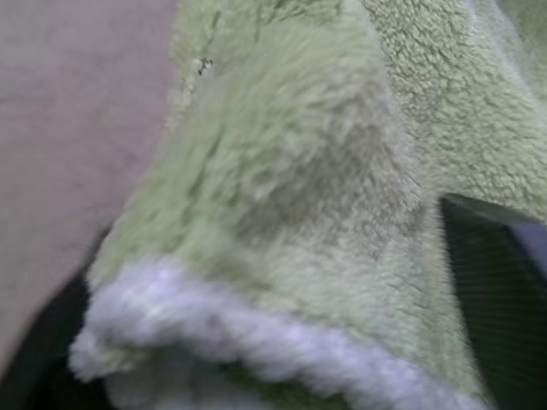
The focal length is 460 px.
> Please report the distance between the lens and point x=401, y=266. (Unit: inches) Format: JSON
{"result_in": 3.2}
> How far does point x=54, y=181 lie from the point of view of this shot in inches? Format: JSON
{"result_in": 3.7}
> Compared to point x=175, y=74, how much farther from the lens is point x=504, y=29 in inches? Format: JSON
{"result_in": 1.0}
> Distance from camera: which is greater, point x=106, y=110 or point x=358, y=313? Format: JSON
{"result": "point x=106, y=110"}
